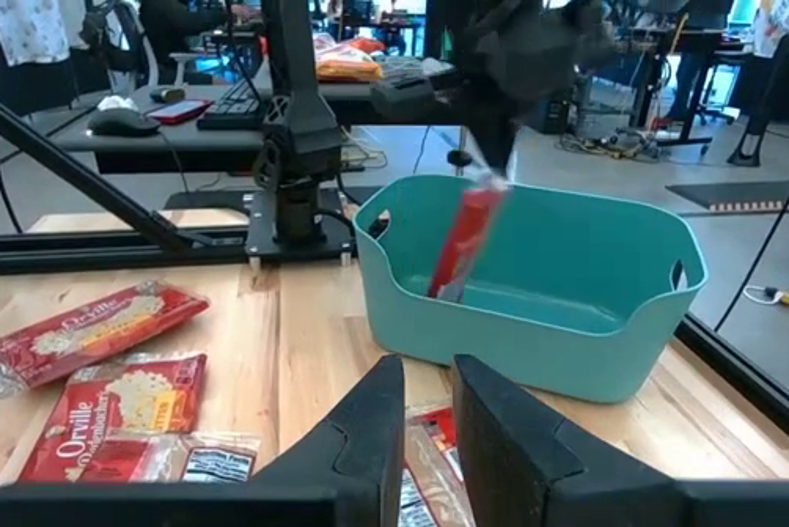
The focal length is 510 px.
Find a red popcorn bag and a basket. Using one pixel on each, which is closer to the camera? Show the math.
Red popcorn bag: pixel (27, 359), depth ≈ 41.0 cm
Basket: pixel (585, 282), depth ≈ 52.6 cm
Compare the depths: 41.0 < 52.6
Closer: red popcorn bag
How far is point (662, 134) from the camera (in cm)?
401.1
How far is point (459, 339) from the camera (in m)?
0.412
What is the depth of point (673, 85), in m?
3.908
